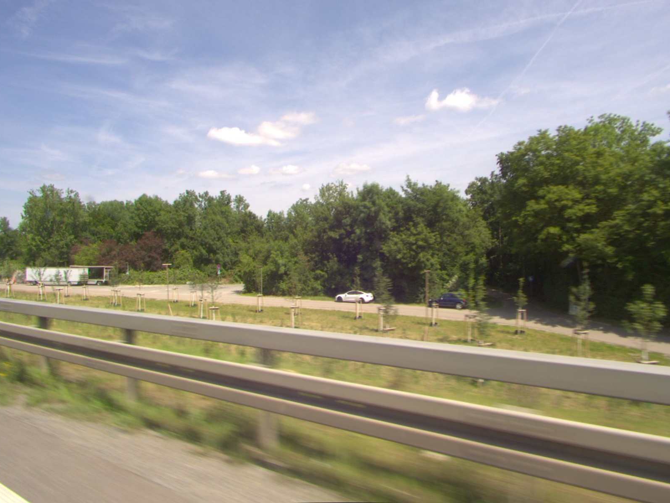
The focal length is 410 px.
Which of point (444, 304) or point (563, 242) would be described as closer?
point (563, 242)

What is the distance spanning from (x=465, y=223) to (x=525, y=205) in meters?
8.56

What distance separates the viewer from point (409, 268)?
49538 millimetres

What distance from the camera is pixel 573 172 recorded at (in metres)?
36.7

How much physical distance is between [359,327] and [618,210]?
2487 cm

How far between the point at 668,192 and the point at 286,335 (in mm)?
29511

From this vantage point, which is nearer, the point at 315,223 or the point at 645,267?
the point at 645,267

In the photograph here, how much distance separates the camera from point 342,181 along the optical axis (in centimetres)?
7298

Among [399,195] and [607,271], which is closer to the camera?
[607,271]

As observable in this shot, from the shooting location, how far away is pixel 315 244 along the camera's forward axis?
55.8 metres

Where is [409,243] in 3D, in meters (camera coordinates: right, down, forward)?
(8.40, -0.83, 46.14)

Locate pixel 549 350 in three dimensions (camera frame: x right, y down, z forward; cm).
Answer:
(1244, 552, 2348)

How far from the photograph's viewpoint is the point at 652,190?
1287 inches

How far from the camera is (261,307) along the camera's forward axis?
155ft

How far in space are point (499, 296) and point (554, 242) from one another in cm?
1988

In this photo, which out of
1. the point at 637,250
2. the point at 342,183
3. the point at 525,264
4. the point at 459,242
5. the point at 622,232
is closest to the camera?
the point at 622,232

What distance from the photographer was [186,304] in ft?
165

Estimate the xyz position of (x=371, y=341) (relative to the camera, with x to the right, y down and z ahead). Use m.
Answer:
(2.12, 5.07, 24.04)

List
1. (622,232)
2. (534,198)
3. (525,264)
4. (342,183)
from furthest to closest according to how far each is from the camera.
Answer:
(342,183)
(525,264)
(534,198)
(622,232)

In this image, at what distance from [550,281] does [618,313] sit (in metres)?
9.43

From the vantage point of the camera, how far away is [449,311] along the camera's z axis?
138 ft

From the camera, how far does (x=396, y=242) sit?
4731 cm

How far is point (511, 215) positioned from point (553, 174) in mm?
6027
